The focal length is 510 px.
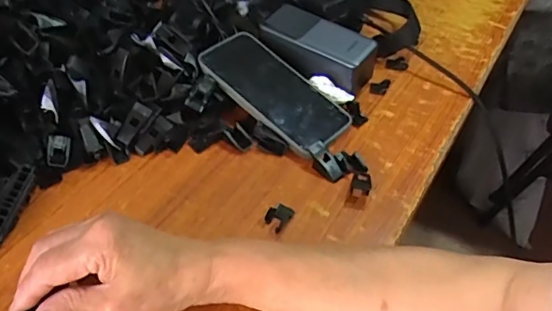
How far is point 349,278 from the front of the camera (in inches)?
14.02

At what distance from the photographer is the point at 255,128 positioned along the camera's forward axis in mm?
512

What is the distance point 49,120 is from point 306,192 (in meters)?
0.248

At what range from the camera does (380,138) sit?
53.1 centimetres

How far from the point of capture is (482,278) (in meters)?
0.345

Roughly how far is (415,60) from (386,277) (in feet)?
1.124

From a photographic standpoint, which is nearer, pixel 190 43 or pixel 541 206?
pixel 190 43

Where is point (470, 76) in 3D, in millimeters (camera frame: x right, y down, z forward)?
(237, -96, 621)

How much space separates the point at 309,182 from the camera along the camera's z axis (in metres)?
0.482

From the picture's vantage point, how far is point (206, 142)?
0.500 meters

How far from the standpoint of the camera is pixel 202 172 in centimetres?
48.0

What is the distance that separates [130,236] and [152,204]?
11.6 cm

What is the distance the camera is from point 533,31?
3.286 feet

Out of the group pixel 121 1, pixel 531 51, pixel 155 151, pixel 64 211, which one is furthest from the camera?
pixel 531 51

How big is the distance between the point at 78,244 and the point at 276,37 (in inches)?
12.91

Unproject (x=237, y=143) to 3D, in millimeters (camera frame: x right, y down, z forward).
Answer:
(-38, -12, 507)

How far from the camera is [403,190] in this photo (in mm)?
477

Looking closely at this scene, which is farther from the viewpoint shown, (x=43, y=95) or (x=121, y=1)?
(x=121, y=1)

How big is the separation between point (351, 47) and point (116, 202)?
0.289 meters

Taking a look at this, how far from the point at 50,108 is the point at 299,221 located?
0.250 m

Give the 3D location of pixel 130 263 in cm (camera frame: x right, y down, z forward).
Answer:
(-9.4, 7.0, 32.9)

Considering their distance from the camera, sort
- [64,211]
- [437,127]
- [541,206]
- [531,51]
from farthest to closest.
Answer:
[541,206], [531,51], [437,127], [64,211]

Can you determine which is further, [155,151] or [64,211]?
[155,151]
